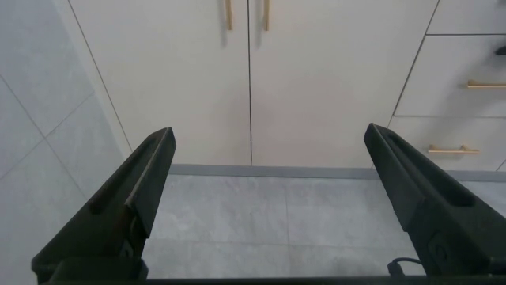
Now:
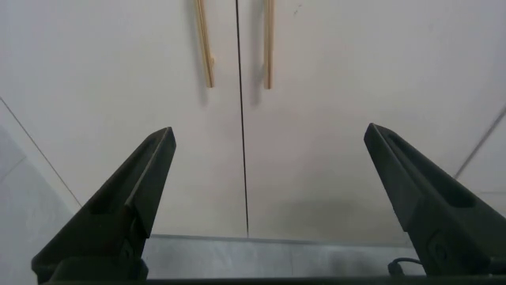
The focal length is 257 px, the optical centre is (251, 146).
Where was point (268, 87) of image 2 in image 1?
[266, 29]
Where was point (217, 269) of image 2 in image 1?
[226, 194]
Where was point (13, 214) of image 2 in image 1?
[88, 129]
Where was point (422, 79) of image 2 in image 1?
[361, 26]
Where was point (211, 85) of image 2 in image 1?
[230, 28]
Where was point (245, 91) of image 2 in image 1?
[251, 35]
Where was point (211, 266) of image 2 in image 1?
[222, 192]
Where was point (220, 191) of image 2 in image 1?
[232, 118]
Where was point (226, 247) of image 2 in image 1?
[233, 180]
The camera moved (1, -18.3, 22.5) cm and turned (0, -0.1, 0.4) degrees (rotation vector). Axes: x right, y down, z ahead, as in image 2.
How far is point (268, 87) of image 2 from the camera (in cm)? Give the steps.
In image 1: (266, 29)
Lens distortion: small
Without the rotation = (266, 29) rotated by (0, 0.1, -0.4) degrees = (266, 29)
Parallax in y = 29 - 87 = -58 px
Pixels from centre = 29 - 146 = -117 px
Depth = (focal length * move down - pixels from centre * move ahead) / parallax = (257 * (-18.3) - (-117) * 22.5) / (-58) = (-4703.1 - (-2632.5)) / (-58) = -2070.6 / (-58) = 35.7 cm
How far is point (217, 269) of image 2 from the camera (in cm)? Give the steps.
In image 1: (226, 194)
Lens distortion: small
Without the rotation = (226, 194) rotated by (0, 0.1, -0.4) degrees = (227, 194)
Parallax in y = 194 - 269 = -75 px
Pixels from centre = 194 - 146 = 48 px
Depth = (focal length * move down - pixels from centre * move ahead) / parallax = (257 * (-18.3) - 48 * 22.5) / (-75) = (-4703.1 - 1080) / (-75) = -5783.1 / (-75) = 77.1 cm
